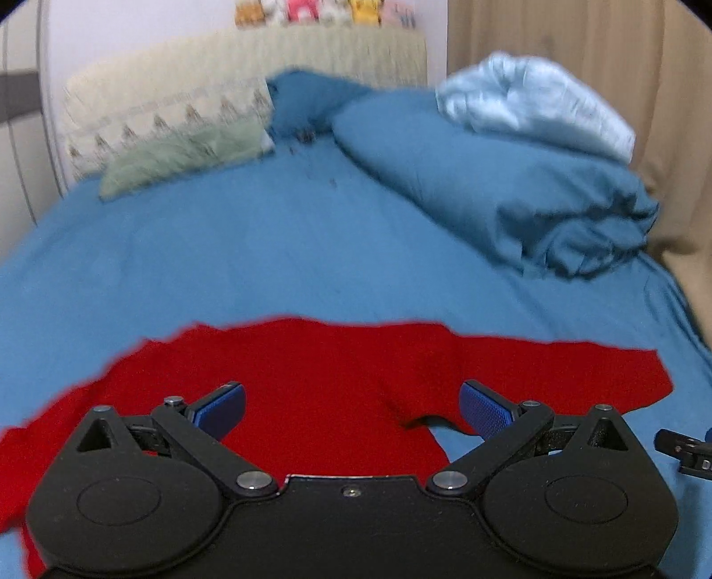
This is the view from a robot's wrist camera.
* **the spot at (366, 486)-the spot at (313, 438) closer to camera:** spot at (366, 486)
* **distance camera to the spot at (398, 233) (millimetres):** 567
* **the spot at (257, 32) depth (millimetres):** 1013
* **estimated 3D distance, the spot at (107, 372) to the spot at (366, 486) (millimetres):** 419
